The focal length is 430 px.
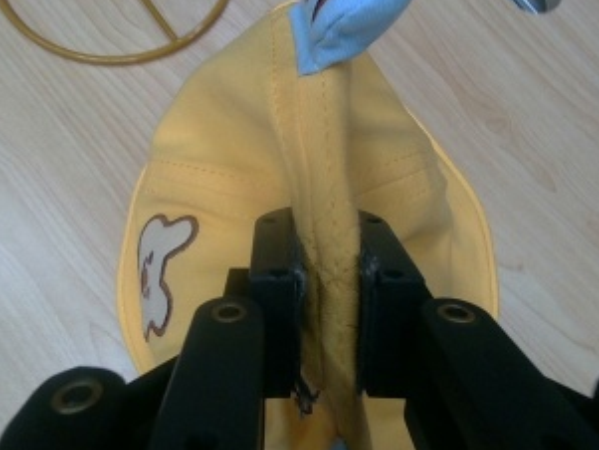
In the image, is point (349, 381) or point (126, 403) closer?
point (126, 403)

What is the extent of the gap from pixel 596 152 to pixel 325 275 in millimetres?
310

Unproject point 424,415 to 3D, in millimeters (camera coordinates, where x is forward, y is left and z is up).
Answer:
(73, -21, -32)

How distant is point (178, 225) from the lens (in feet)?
0.47

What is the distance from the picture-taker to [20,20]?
26.2cm

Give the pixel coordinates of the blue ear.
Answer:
[337, 26]

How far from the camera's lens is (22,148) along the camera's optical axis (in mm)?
247

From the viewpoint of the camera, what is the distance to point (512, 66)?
1.046 feet

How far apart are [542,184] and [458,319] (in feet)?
0.89

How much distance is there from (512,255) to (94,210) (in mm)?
262

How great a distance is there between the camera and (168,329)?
133mm

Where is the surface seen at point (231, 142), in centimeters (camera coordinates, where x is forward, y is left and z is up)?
(12.9, 2.0, 2.5)

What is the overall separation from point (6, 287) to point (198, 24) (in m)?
0.20

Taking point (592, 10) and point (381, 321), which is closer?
point (381, 321)

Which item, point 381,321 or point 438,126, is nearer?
point 381,321

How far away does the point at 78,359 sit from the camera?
0.23m

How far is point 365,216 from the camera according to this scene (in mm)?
106

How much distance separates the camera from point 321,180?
92mm
